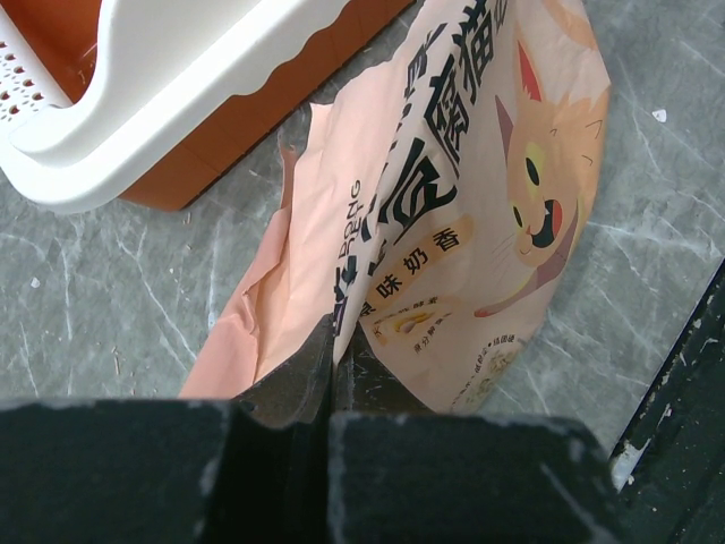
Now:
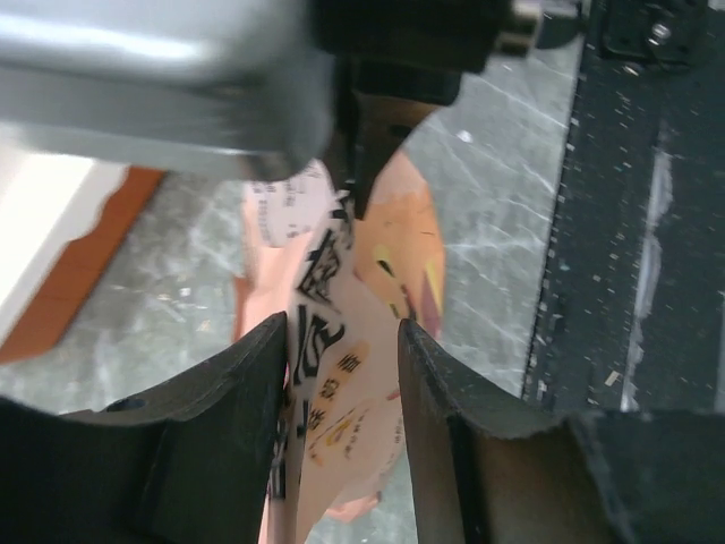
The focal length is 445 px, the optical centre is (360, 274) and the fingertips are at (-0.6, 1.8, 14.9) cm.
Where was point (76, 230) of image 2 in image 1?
[245, 87]
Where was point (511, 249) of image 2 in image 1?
[677, 250]
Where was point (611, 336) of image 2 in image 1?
out of view
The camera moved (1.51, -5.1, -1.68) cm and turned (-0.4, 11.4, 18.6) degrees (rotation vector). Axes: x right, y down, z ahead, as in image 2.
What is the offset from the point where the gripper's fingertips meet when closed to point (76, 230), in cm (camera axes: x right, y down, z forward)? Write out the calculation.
In image 1: (245, 87)
Lens distortion: small
Without the rotation = (245, 87) rotated by (0.4, -11.4, -18.6) degrees = (83, 132)
Disparity in y = 132 − 230 = -98 px
Pixels from centre = 132 − 274 = -142 px
Depth = (focal length × move down − pixels from centre × move ahead) ÷ disparity = (445 × (-5.1) − (-142) × (-1.68)) ÷ (-98) = (-2269.5 − 238.56) ÷ (-98) = -2508.06 ÷ (-98) = 25.6 cm
Right of the camera ≈ -16.6 cm
Down from the camera ≈ -2.6 cm
Offset = (right, down, depth) − fingertips = (-16.6, -2.6, 25.6) − (-0.6, 1.8, 14.9) = (-16.0, -4.4, 10.7) cm
Would the fingertips close on that exact spot? no
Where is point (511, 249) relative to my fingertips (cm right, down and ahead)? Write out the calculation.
In image 1: (677, 250)
Lens distortion: small
Without the rotation = (677, 250) rotated by (0.4, -11.4, -18.6) degrees = (539, 173)
Disparity in y = 173 − 249 = -76 px
Pixels from centre = 173 − 274 = -101 px
Depth = (focal length × move down − pixels from centre × move ahead) ÷ disparity = (445 × (-5.1) − (-101) × (-1.68)) ÷ (-76) = (-2269.5 − 169.68) ÷ (-76) = -2439.18 ÷ (-76) = 32.1 cm
Right of the camera = (x − centre x) × depth ÷ focal length = (511 − 360) × 32.1 ÷ 445 = 10.9 cm
Down from the camera = (y − centre y) × depth ÷ focal length = (249 − 274) × 32.1 ÷ 445 = -1.8 cm
Offset = (right, down, depth) − fingertips = (10.9, -1.8, 32.1) − (-0.6, 1.8, 14.9) = (11.5, -3.6, 17.2) cm
Would the fingertips close on that exact spot? no
